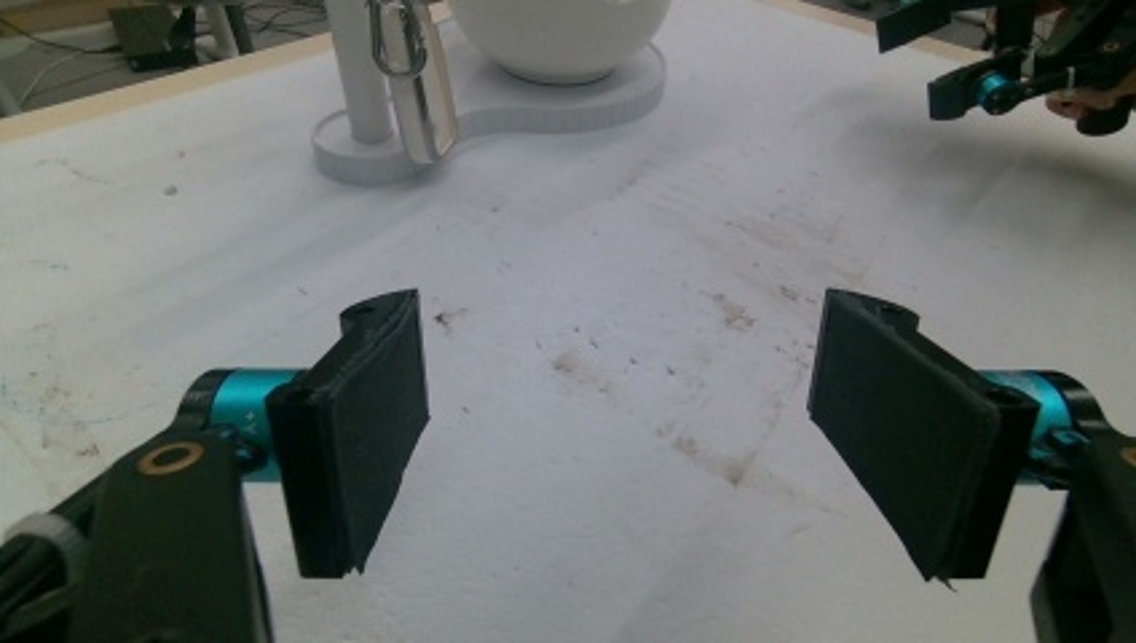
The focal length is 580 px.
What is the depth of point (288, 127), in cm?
31.7
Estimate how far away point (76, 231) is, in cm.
24.4
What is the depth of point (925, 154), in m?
0.352
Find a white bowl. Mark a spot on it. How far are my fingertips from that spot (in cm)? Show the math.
Where the fingertips would meet: pixel (621, 354), depth ~ 11.2 cm
White bowl: pixel (558, 41), depth ~ 30.8 cm
Forward = object depth - fingertip depth = 30.8 - 11.2 = 19.6 cm
Right of the fingertips ~ -1.4 cm
Down from the fingertips ~ -15.5 cm
Straight-line distance = sqrt(forward**2 + right**2 + down**2) = sqrt(19.6**2 + (-1.4)**2 + (-15.5)**2) = 25.0 cm
